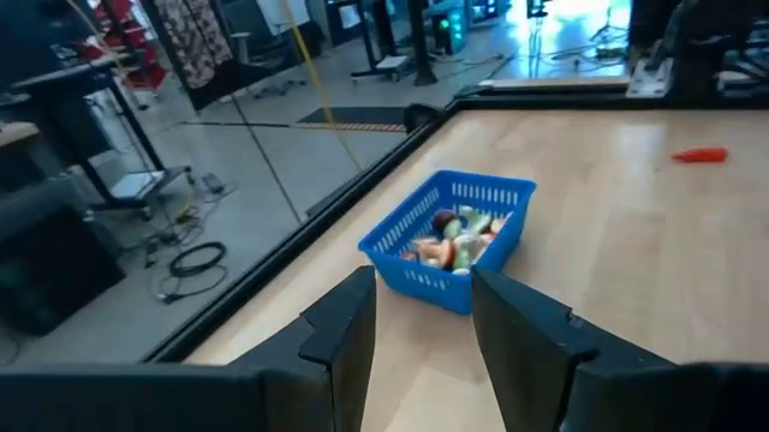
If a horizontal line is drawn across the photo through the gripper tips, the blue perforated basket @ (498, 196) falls above it.
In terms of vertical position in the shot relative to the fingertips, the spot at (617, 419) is further down.
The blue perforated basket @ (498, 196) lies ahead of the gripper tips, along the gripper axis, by 294mm.
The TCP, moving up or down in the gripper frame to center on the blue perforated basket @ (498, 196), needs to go 60mm down.
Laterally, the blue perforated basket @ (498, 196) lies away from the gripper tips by 104mm to the right.
